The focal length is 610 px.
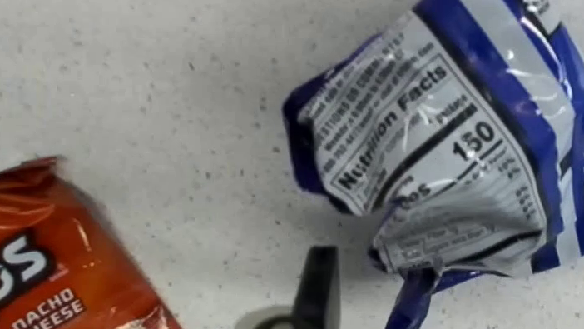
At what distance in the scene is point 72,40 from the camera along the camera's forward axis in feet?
0.778

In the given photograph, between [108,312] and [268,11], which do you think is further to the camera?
[108,312]

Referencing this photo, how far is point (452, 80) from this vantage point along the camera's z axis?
0.150 meters

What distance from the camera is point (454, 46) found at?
149 millimetres

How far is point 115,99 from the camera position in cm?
24.3

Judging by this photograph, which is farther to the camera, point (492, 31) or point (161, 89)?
point (161, 89)

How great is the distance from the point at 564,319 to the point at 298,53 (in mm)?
159

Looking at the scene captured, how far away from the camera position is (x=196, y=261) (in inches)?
10.48

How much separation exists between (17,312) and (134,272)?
44 millimetres

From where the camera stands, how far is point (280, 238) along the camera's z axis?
255 mm

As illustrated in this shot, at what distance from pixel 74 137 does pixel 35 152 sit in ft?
0.060

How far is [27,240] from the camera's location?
0.787 feet

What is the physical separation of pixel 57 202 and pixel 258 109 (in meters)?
0.084

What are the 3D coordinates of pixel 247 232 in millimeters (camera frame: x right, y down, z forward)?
(-18, 28, 256)

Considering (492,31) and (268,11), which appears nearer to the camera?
(492,31)

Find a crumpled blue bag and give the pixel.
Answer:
(465, 137)

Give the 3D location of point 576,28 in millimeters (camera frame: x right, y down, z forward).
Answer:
(99, -48, 202)

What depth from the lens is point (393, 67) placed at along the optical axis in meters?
0.156
